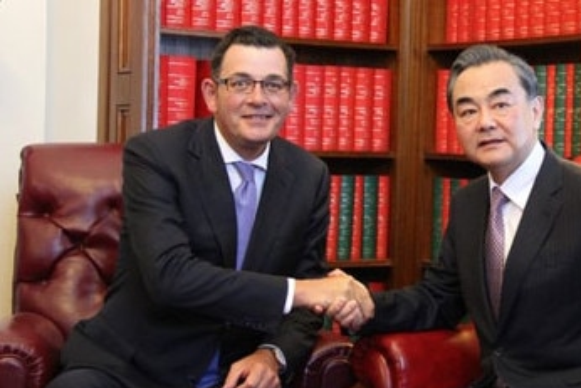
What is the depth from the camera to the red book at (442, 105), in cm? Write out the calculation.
Edges: (442, 68), (441, 153)
Physical size across the view ~ 31.0 cm
Size in pixels = sqrt((442 - 441)**2 + (153 - 68)**2) = 85 px
Focal length ~ 1110 px
Distance = focal length * physical size / size in pixels = 1110 * 31.0 / 85 = 404.8 cm
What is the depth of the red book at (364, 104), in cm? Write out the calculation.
Edges: (363, 67), (361, 151)
Physical size across the view ~ 30.6 cm
Size in pixels = sqrt((363 - 361)**2 + (151 - 67)**2) = 84 px
Distance = focal length * physical size / size in pixels = 1110 * 30.6 / 84 = 404.4 cm
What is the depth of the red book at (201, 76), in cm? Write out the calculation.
Edges: (203, 59), (203, 117)
Physical size across the view ~ 19.6 cm
Size in pixels = 117 - 59 = 58 px
Distance = focal length * physical size / size in pixels = 1110 * 19.6 / 58 = 375.1 cm
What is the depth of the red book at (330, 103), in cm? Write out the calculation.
Edges: (331, 65), (329, 151)
Physical size across the view ~ 30.7 cm
Size in pixels = sqrt((331 - 329)**2 + (151 - 65)**2) = 86 px
Distance = focal length * physical size / size in pixels = 1110 * 30.7 / 86 = 396.2 cm
